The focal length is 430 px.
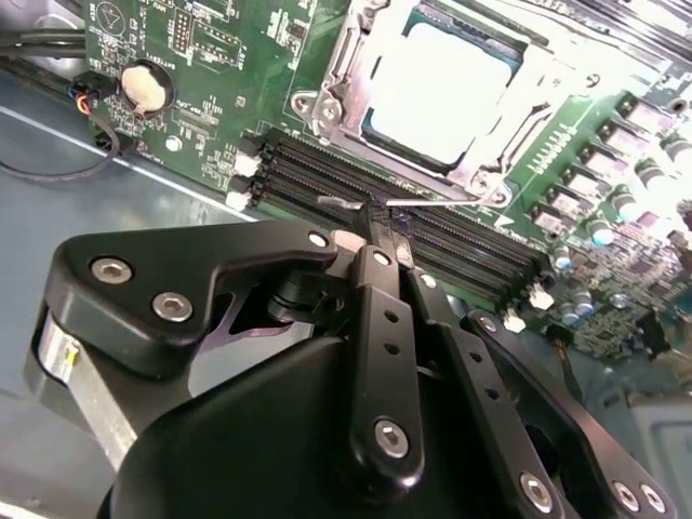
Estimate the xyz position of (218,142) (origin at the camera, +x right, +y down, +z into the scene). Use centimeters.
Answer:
(-5.8, -5.4, 20.0)

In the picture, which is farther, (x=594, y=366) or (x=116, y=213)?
(x=594, y=366)

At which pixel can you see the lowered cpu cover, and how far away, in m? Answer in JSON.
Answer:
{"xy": [335, 102], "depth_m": 0.170}

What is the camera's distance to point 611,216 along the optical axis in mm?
182

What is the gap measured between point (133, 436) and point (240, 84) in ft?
0.508

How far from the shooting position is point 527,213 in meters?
0.190

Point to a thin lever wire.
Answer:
(342, 201)

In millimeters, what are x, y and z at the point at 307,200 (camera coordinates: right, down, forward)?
(-18, -27, 207)

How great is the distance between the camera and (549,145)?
0.169 metres

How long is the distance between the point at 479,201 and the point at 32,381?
16.8cm

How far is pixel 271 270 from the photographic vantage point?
0.327 feet

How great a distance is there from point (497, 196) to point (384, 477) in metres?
0.155

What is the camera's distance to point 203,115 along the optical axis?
0.631 ft

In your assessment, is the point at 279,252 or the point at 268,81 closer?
the point at 279,252

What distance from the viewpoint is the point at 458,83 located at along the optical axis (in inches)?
6.07

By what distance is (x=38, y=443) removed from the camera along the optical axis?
0.121 metres

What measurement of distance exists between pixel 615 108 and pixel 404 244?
0.095 metres

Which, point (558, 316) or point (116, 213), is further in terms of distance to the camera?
point (558, 316)

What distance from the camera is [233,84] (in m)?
0.180
